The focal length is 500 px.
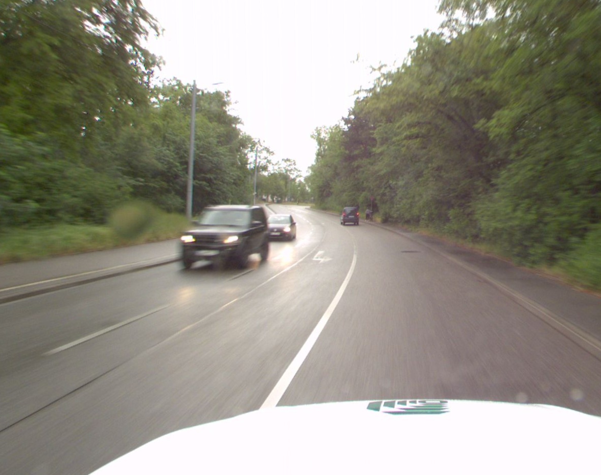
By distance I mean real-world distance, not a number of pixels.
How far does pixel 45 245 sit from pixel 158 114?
32610 mm

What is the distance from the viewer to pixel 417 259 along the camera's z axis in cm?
1628

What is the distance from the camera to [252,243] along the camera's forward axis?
52.3ft

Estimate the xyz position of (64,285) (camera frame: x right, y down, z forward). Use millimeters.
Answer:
(-4821, 972, 11932)

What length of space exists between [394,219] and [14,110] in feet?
98.3

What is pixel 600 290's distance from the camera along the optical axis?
7822mm

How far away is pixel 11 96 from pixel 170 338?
20277 millimetres

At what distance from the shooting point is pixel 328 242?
27.3 metres

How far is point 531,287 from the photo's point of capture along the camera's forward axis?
8.93m

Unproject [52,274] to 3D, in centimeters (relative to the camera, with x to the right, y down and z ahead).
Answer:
(-562, 82, 1328)

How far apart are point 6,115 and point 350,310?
57.4ft

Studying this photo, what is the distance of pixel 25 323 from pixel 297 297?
4096 millimetres

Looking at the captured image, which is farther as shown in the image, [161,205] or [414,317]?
[161,205]

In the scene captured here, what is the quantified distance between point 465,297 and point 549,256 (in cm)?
416

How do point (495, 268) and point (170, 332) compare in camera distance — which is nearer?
point (170, 332)

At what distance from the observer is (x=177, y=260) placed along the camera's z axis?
1785 cm

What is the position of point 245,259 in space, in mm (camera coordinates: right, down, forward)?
(-1463, 632, 15712)

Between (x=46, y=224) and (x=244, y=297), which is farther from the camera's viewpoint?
(x=46, y=224)

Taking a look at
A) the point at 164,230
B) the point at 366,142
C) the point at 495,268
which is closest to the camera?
the point at 495,268

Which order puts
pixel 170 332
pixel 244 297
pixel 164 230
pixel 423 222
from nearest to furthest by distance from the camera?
pixel 170 332 → pixel 244 297 → pixel 164 230 → pixel 423 222

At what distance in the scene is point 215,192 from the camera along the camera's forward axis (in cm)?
3839

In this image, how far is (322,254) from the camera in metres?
19.8

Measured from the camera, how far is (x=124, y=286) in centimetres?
1205
